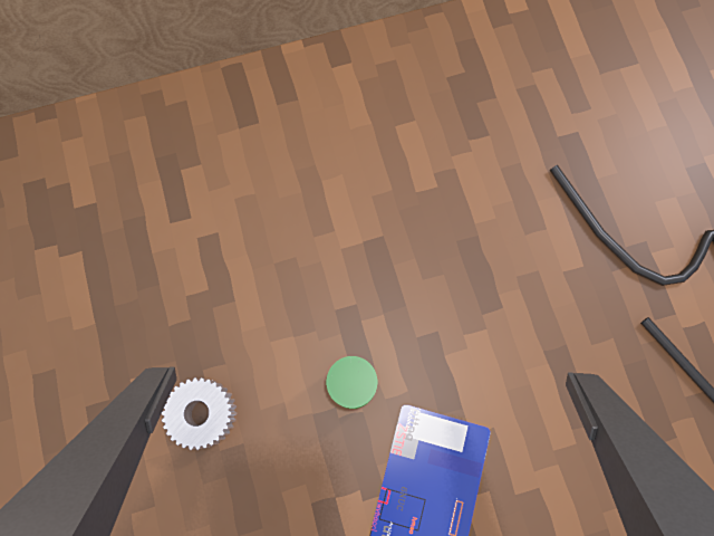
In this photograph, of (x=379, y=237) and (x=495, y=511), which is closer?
(x=495, y=511)

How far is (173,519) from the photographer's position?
1.156ft

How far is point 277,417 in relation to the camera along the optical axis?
1.198ft

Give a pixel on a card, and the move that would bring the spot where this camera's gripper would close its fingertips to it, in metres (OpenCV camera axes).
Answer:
(431, 476), offset (0.040, 0.093, 0.202)

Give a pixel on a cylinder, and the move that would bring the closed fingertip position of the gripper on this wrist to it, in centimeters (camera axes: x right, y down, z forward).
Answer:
(351, 382), offset (-0.6, 3.6, 18.5)

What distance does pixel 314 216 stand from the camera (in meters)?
0.395

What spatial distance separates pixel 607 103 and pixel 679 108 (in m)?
0.048

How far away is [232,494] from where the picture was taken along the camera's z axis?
0.355m

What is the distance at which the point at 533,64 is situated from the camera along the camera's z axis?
0.419 meters

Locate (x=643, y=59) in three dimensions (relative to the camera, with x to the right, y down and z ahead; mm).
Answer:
(195, -142, 419)

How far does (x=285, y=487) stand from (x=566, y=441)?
166mm

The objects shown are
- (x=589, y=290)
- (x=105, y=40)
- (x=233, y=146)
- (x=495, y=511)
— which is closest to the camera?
(x=495, y=511)

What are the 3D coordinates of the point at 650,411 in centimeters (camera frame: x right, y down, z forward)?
(17.4, 8.5, 36.4)

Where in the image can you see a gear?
(184, 408)

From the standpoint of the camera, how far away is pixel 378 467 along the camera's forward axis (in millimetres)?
358

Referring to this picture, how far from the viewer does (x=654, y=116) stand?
0.409 m

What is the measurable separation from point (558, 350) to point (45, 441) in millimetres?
311

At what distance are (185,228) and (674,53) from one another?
349 mm

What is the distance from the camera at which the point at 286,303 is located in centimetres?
38.1

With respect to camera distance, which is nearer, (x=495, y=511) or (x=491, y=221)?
(x=495, y=511)
